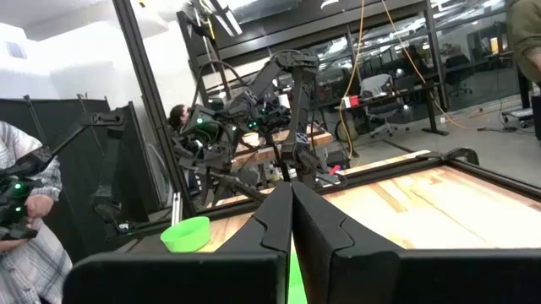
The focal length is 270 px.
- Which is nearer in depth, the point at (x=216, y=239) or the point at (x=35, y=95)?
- The point at (x=216, y=239)
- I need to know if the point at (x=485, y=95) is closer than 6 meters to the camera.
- Yes
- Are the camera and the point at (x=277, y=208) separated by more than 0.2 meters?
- No
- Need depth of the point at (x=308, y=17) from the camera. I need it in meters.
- 3.57 meters
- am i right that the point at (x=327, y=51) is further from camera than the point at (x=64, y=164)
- Yes
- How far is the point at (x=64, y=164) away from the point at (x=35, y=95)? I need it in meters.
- 1.41 meters
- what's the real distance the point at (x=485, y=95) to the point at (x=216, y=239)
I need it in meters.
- 4.34 meters
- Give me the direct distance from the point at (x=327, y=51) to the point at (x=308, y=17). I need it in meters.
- 0.51 meters
